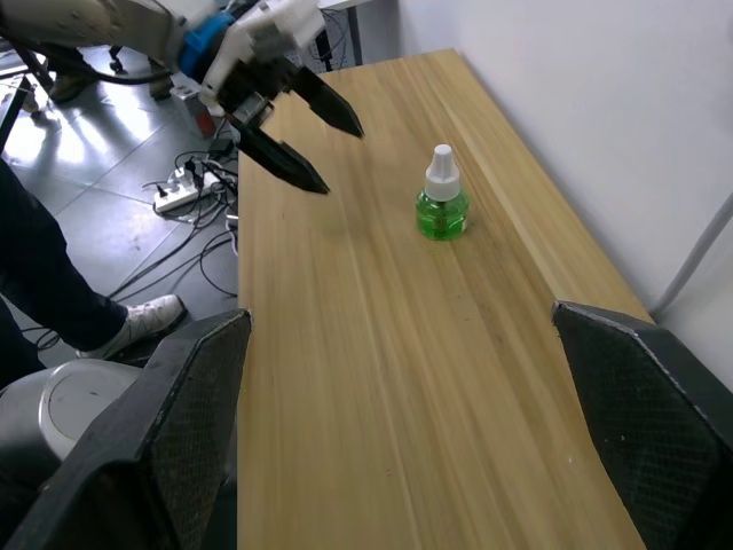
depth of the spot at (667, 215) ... 286 millimetres
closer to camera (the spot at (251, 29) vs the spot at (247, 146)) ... the spot at (251, 29)
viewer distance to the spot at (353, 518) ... 244 millimetres
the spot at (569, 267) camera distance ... 330 millimetres
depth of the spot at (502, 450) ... 256 millimetres
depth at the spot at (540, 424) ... 262 millimetres
